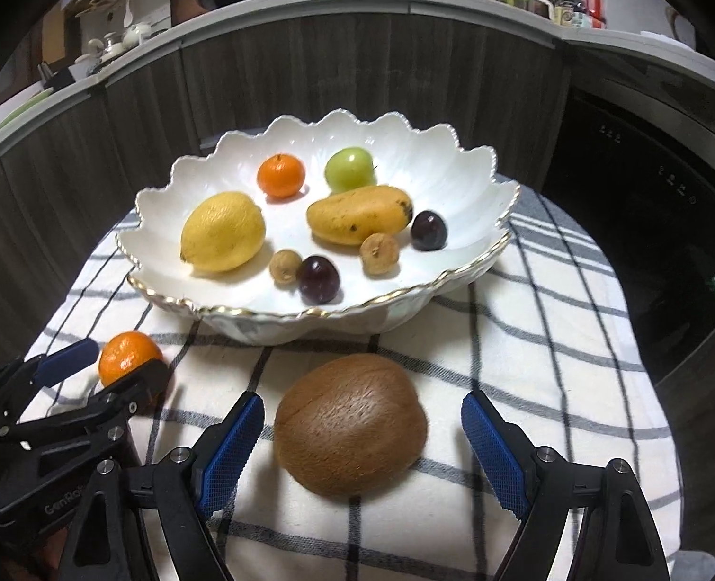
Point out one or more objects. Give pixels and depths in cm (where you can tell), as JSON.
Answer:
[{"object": "mandarin", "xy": [129, 356], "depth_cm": 12.1}, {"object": "brown kiwi", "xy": [351, 423], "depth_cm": 9.1}, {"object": "dark appliance", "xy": [642, 215]}, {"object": "white scalloped bowl", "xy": [457, 173], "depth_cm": 22.4}]

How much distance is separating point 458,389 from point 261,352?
4.49 inches

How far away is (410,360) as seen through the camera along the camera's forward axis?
0.159m

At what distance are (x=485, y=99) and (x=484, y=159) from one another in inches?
21.77

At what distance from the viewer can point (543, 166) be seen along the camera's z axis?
0.627 metres

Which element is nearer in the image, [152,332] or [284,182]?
[152,332]

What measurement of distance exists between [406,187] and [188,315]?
0.219 metres

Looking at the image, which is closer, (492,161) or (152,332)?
(152,332)

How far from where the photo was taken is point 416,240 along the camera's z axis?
20.2 centimetres

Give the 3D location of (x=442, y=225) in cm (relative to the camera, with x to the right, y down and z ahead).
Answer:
(5.8, -4.6, 19.3)

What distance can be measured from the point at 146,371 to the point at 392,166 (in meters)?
0.270

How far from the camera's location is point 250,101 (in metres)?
0.620

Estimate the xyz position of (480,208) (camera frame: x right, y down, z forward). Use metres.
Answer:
(0.086, -0.060, 0.189)

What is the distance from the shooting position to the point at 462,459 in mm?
118

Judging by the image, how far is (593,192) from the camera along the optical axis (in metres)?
0.435

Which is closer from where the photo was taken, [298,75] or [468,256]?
[468,256]

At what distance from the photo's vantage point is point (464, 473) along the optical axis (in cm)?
11.3

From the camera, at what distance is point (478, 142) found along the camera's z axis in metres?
0.646
